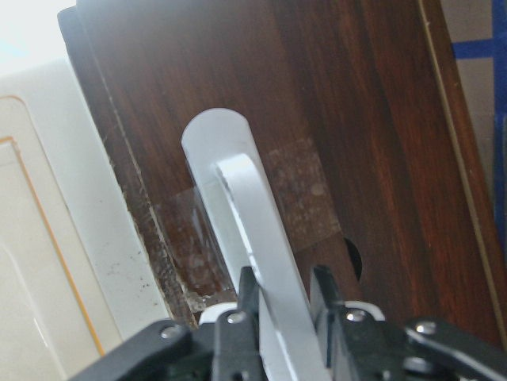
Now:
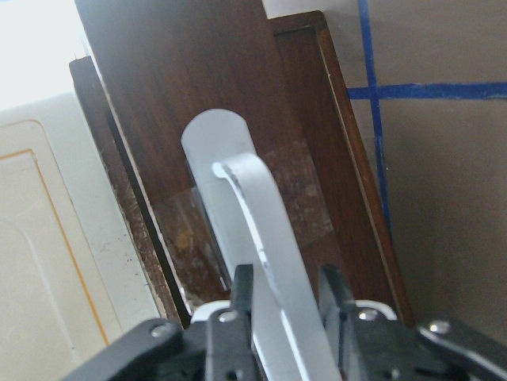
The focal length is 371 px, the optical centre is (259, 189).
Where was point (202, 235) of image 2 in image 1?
moved
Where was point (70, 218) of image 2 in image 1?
[65, 230]
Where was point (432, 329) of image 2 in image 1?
on the gripper
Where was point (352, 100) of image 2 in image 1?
[459, 60]
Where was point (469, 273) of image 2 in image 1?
out of view
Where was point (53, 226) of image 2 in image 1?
[44, 240]
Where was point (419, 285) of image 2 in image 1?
out of view
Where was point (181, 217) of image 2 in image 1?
moved
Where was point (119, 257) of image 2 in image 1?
[131, 281]
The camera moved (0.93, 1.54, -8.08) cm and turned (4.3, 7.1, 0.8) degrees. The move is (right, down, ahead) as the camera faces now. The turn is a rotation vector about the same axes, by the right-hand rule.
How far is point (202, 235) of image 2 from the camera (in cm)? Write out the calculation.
Same point in image 1: it moved, so can't triangulate
Depth by eye ≈ 15.7 cm
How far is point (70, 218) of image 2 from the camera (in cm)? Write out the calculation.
Same point in image 1: (65, 230)
Lens distortion: small
With the camera's turn undone = (65, 230) rotated by (-4.3, -7.1, -0.8) degrees = (0, 266)
Disparity in x = 0 - 70 = -70 px
Pixels from centre = 0 - 259 = -259 px
Depth = (focal length × move right - pixels from centre × move ahead) / disparity = (371 × 0.93 - (-259) × (-8.08)) / (-70) = (345.03 - 2092.72) / (-70) = -1747.69 / (-70) = 25.0 cm
